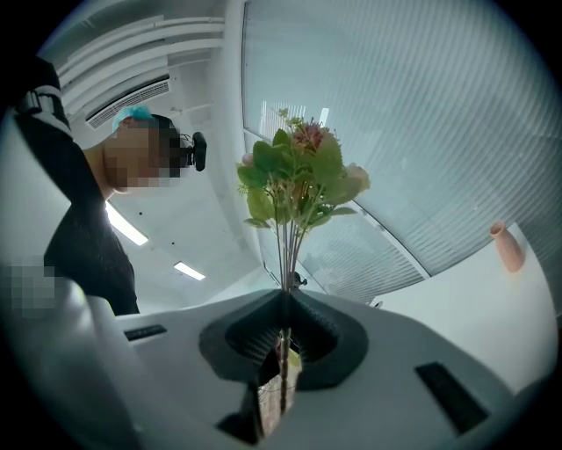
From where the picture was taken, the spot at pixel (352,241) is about 72 cm away.
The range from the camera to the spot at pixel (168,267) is 265 cm.
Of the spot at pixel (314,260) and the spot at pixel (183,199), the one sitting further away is the spot at pixel (183,199).
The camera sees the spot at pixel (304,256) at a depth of 138 cm.
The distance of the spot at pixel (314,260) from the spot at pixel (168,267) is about 360 cm.
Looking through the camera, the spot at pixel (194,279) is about 356 cm away.
